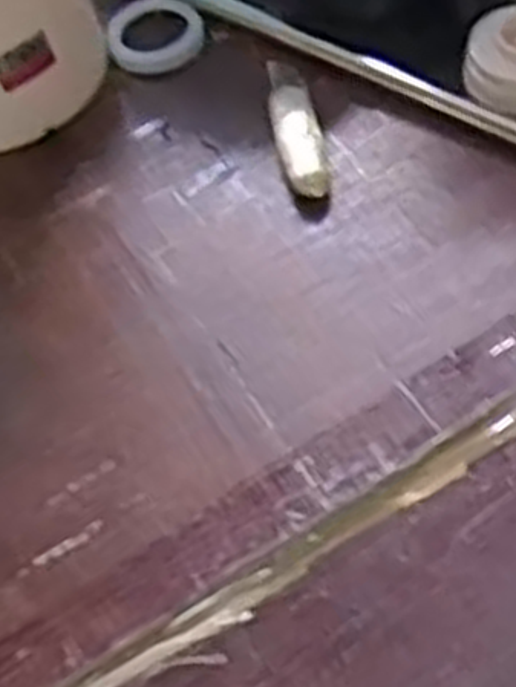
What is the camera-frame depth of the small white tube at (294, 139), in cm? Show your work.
Opposite edges: (276, 60), (316, 201)
True span parallel to the image plane ≈ 7.9 cm
Apparent span = √((316 - 276)² + (201 - 60)²) = 147 px
Focal length ≈ 1220 px
Distance from the camera = focal length × true span / apparent span = 1220 × 7.9 / 147 = 65.6 cm
